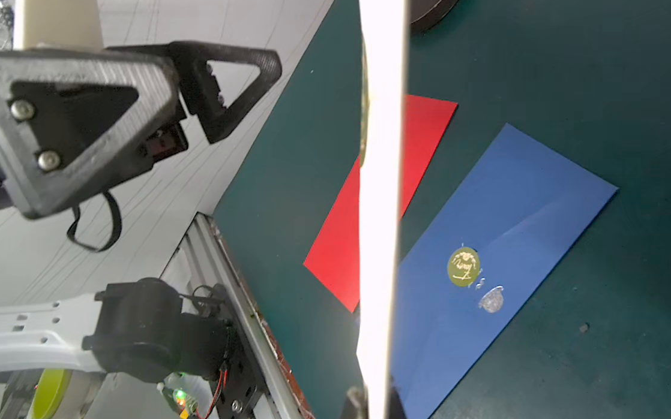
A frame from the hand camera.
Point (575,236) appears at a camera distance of 27 cm.
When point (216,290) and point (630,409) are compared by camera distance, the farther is point (216,290).
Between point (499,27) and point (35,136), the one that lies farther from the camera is point (499,27).
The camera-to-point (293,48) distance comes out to 71 cm.
